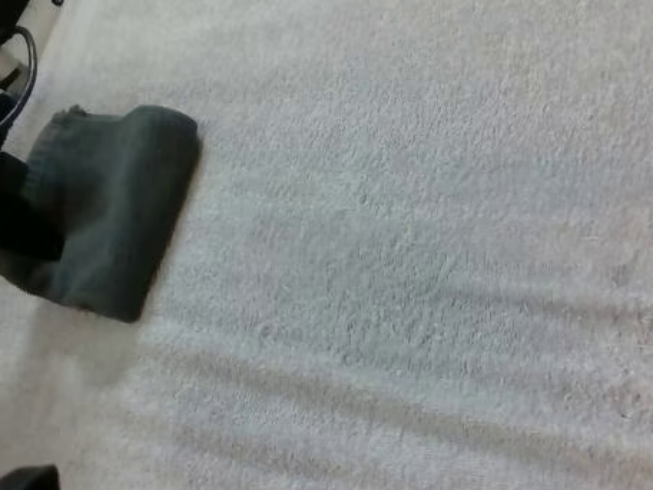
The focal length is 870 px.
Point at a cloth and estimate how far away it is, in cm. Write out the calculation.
Pixel: (109, 176)
Opposite edges: (61, 302), (132, 110)
Apparent size = √((132 − 61)² + (302 − 110)²) = 205 px
Physical size ≈ 14.0 cm
Distance = focal length × physical size / apparent size = 870 × 14.0 / 205 = 59.4 cm
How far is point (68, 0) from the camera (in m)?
0.79
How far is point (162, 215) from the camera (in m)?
0.58
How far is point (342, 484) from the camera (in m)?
0.43
